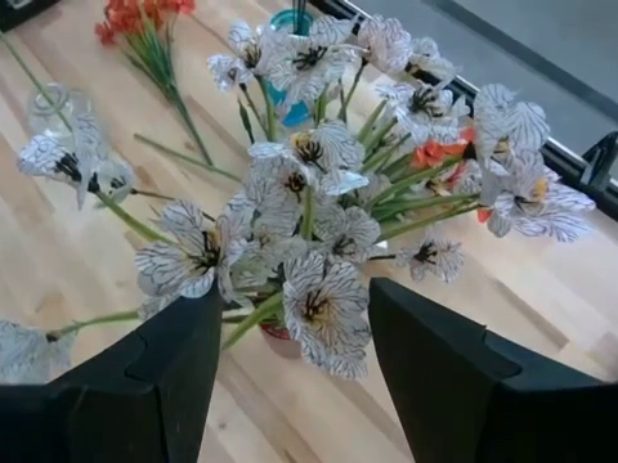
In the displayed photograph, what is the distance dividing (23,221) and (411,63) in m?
0.468

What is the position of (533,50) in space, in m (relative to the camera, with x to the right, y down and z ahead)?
(0.858, -0.696, 1.687)

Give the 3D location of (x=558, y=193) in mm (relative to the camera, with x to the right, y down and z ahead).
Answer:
(66, -10, 119)

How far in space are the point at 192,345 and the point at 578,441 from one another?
0.184 ft

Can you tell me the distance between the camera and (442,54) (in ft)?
5.526

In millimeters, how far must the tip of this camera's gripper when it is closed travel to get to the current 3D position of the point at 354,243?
54

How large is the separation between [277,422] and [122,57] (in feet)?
1.681

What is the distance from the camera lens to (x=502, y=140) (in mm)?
125

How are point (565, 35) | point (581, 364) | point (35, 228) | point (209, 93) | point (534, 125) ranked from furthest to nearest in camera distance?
point (565, 35)
point (209, 93)
point (35, 228)
point (581, 364)
point (534, 125)

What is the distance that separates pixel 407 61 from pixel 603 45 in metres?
1.944

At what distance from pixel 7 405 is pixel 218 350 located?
6.6 cm

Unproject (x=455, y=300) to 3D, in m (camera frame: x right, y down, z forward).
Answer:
(0.143, 0.068, 0.433)

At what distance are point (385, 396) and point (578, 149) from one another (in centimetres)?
145.4

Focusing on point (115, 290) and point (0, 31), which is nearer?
point (115, 290)

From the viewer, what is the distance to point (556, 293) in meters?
0.437

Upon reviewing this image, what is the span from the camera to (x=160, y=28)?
56.4 cm

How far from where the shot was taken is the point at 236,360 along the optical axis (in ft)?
1.328

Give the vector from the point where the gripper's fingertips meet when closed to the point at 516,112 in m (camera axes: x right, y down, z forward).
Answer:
(0.061, -0.052, 0.018)

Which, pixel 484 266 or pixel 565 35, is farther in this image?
pixel 565 35

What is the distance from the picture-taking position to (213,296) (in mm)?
91

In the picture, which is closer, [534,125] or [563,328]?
[534,125]

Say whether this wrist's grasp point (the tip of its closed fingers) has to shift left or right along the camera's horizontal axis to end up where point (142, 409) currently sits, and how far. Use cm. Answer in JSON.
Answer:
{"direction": "left", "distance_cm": 2.1}

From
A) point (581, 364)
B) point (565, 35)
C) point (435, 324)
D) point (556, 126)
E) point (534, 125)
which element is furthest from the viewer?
point (565, 35)

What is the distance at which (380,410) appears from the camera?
391 millimetres

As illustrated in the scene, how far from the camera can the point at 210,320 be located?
8.7 centimetres

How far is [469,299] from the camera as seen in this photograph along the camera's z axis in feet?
1.423

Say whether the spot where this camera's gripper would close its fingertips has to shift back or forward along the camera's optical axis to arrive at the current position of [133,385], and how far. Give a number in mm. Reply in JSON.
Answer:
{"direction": "back", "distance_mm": 54}
